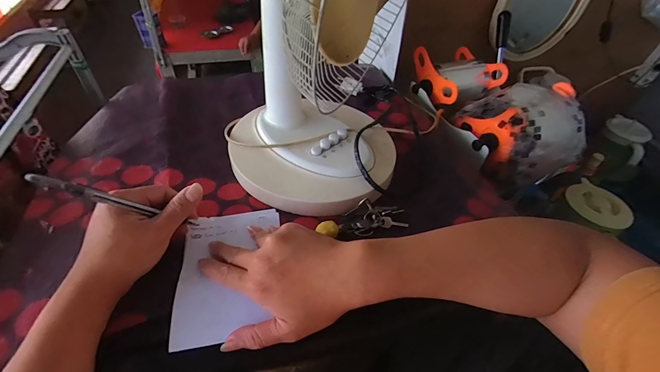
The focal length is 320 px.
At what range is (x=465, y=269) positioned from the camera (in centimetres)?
29.1

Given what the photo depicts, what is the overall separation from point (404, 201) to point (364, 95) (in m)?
0.280

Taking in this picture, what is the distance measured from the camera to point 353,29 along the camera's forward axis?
26.7 cm

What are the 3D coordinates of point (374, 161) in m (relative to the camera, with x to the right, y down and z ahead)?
(0.061, -0.034, 0.438)

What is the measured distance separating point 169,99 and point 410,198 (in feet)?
1.444

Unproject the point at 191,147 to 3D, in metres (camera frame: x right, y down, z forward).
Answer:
(-0.213, -0.058, 0.486)

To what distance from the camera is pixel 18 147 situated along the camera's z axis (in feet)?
1.672

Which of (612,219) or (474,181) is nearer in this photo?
(474,181)

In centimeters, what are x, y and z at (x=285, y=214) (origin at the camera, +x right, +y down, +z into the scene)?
(-5.7, 3.7, 40.7)

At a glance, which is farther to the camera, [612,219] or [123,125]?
[612,219]

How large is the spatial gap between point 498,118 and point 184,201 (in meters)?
0.511

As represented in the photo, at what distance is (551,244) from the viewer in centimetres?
29.6

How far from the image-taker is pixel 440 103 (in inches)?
27.50

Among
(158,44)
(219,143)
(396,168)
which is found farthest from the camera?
(158,44)

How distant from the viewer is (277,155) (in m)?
0.436

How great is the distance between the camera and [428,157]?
1.625 ft

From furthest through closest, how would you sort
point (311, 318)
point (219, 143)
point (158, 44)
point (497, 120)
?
point (158, 44) → point (497, 120) → point (219, 143) → point (311, 318)

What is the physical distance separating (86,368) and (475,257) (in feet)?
1.135

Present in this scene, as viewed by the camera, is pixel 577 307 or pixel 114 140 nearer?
pixel 577 307

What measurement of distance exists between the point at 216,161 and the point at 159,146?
3.51 inches

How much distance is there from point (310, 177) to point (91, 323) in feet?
0.860

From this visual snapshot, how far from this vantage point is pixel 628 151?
108.1 cm

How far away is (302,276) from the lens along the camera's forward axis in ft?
0.920
